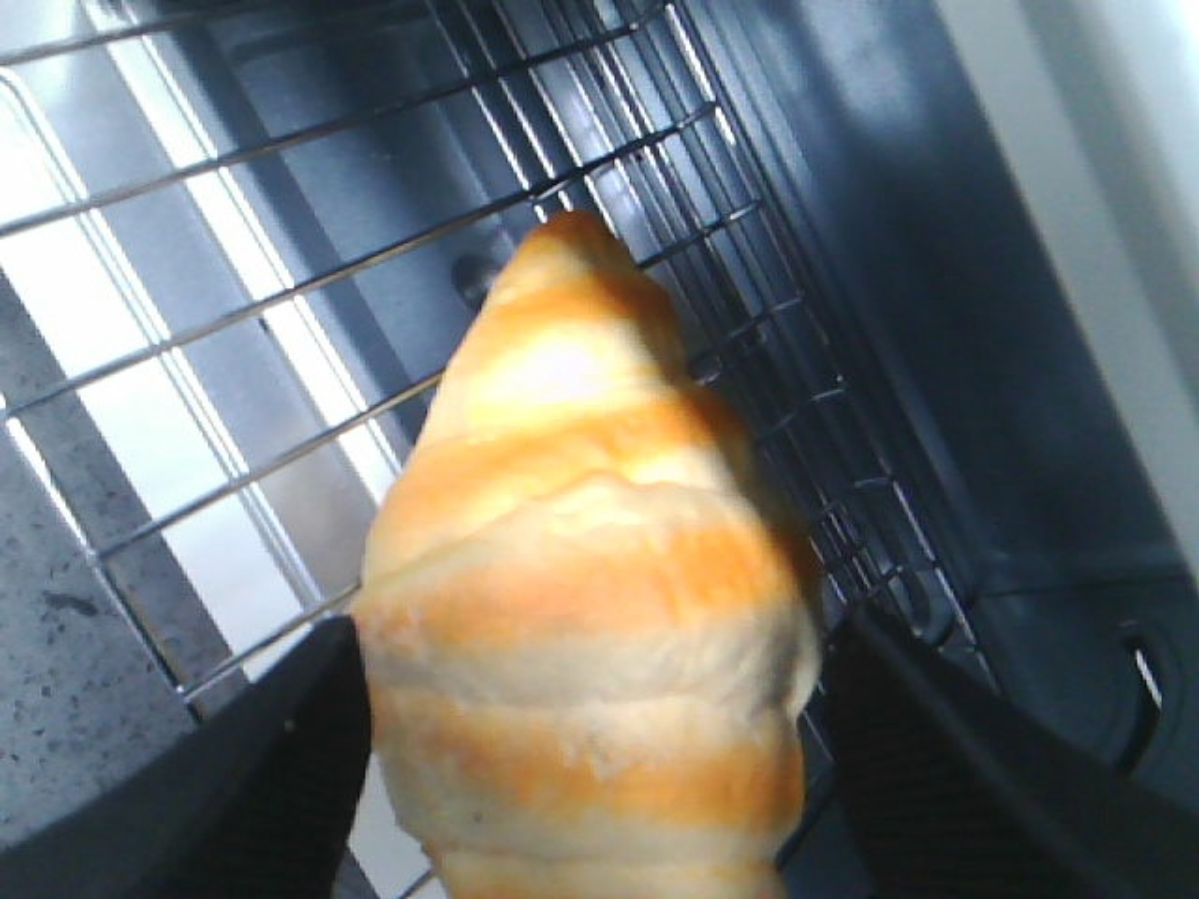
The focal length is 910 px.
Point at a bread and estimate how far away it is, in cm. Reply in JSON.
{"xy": [589, 635], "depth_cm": 11.2}
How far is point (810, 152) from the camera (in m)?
0.280
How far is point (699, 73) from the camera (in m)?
0.269
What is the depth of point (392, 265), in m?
0.204
